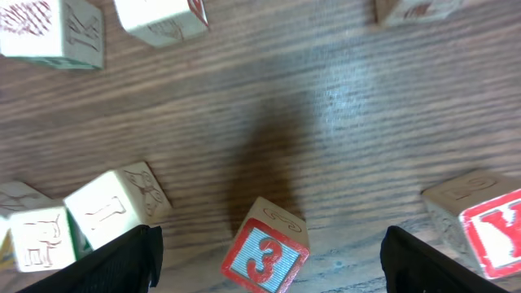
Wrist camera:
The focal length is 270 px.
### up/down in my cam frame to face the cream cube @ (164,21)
up

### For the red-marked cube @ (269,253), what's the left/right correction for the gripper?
right: 0.4 centimeters

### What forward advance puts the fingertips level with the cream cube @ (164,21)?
~5.3 centimeters

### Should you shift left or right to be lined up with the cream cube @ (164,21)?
left

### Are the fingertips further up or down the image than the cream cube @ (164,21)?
down

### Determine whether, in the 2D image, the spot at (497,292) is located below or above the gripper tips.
below

